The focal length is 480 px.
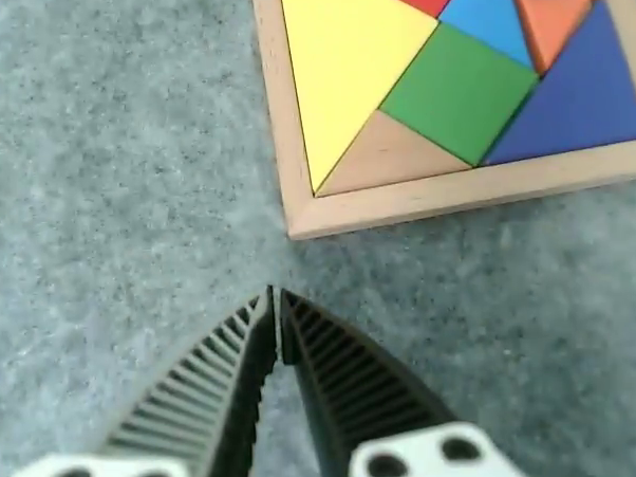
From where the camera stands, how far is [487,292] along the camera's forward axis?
0.476ft

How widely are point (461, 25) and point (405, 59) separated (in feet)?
0.070

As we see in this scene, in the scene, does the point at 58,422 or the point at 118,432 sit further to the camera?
the point at 58,422

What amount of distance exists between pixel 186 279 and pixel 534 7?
0.143 m

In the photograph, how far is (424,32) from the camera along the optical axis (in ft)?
0.505

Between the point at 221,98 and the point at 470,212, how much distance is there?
94mm

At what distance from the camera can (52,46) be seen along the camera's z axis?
0.183 meters

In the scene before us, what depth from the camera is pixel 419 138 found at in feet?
0.487

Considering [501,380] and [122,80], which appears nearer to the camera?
[501,380]

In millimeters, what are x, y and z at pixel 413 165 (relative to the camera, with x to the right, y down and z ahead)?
(30, -23, 148)

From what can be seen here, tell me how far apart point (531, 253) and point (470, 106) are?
0.161ft

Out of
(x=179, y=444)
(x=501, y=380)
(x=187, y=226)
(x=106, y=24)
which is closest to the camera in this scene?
(x=179, y=444)

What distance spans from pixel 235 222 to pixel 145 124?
50mm

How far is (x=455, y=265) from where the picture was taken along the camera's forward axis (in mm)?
148

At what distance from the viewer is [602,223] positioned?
0.145 metres

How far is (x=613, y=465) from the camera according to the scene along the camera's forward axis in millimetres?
131

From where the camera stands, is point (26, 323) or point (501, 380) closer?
point (501, 380)

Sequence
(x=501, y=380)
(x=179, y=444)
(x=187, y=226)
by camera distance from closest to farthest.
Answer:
1. (x=179, y=444)
2. (x=501, y=380)
3. (x=187, y=226)

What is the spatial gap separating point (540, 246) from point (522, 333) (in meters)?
0.027

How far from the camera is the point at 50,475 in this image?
6.8cm

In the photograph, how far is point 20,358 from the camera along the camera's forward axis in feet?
0.523

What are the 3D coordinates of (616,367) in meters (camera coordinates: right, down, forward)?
(0.086, 0.037, 0.136)

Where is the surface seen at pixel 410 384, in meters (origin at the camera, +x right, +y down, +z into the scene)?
(0.018, 0.028, 0.091)
